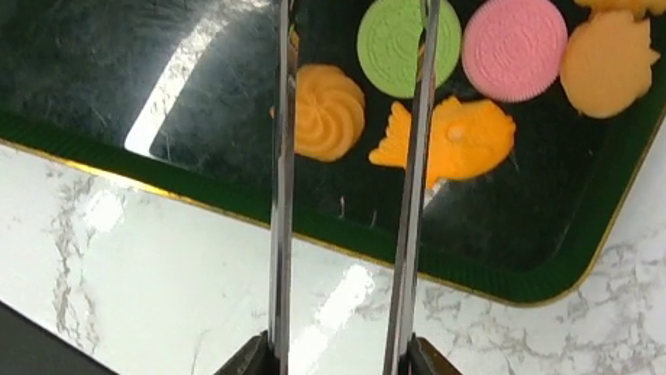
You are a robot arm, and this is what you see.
Forward gap along the approach axis between gripper tips and the orange cookie at pixel (610, 58) (meters)?
Around 0.136 m.
The orange cookie at pixel (610, 58) right of the gripper?
Yes.
